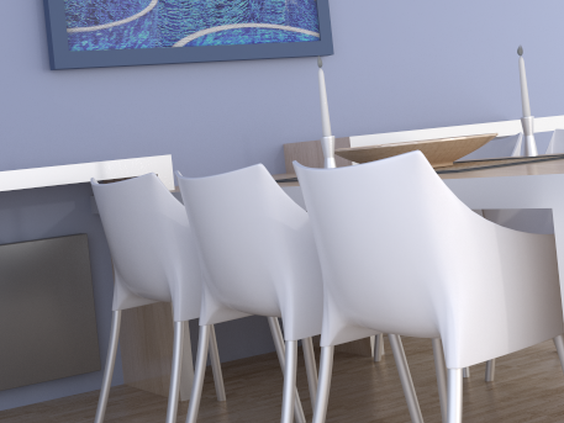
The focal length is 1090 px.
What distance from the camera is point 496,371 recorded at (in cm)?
375

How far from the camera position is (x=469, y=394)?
347 cm

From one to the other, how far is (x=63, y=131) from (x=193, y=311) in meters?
1.19

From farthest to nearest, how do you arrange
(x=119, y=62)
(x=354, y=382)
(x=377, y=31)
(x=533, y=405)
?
(x=377, y=31) > (x=119, y=62) > (x=354, y=382) > (x=533, y=405)

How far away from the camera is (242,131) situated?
14.5 feet

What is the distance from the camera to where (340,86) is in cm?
470

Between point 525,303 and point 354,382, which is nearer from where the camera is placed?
point 525,303

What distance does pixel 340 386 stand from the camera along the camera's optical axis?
3748mm

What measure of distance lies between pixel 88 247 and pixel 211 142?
70cm

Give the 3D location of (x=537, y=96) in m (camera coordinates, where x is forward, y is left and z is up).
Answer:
(5.35, -1.24, 0.56)

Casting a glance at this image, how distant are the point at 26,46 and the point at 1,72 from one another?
14 centimetres

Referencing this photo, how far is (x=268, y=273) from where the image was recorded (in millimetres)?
2662

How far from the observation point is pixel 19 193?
12.9ft

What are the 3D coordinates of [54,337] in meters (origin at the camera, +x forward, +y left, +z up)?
(3.91, 0.81, -0.45)

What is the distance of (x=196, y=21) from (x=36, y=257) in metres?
1.12

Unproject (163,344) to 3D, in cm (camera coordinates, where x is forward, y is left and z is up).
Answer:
(382, 41, -46)

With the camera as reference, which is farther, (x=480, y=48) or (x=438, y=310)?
(x=480, y=48)

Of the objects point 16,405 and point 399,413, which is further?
point 16,405

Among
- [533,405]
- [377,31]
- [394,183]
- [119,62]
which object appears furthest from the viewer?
[377,31]

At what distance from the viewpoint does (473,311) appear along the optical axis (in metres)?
2.17

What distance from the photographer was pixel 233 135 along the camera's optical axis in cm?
441

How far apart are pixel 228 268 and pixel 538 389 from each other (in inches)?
48.4

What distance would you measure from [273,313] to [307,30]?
80.8 inches
